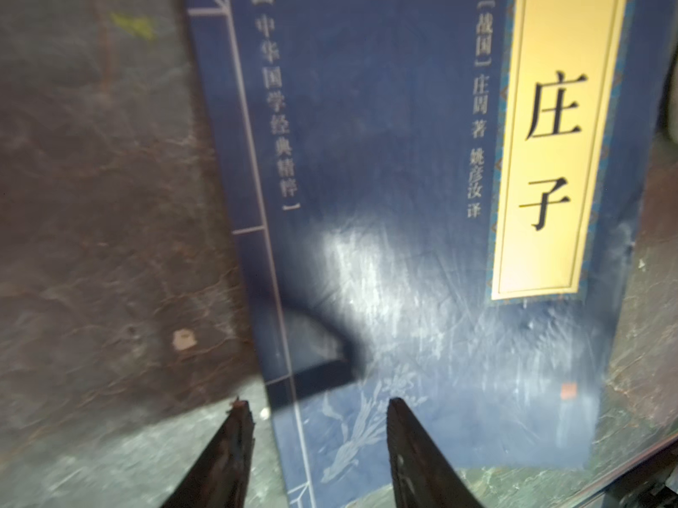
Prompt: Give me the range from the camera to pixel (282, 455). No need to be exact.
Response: approx. 11 cm

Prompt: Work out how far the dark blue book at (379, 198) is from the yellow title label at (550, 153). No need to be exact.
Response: approx. 6 cm

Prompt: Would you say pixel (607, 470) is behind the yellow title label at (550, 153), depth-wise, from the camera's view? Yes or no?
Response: yes

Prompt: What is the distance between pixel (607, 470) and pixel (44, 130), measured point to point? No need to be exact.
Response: approx. 41 cm

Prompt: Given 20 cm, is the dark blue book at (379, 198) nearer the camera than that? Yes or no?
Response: yes

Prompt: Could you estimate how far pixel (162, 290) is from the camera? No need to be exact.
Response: approx. 8 cm

